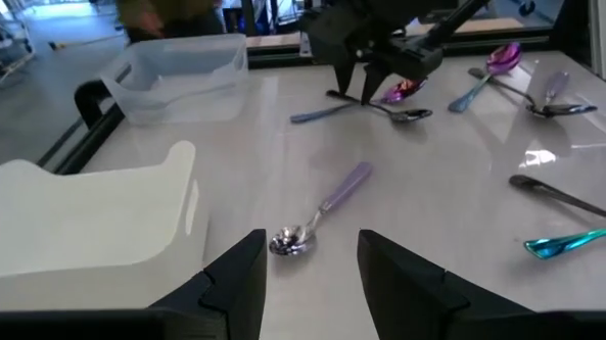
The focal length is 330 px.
For the silver spoon at 322,207 to line up with the gripper, a person would need to move it in this view to the left.
To reach the white bin at 76,219, the silver spoon at 322,207 would have to move horizontally in the image, toward the left.
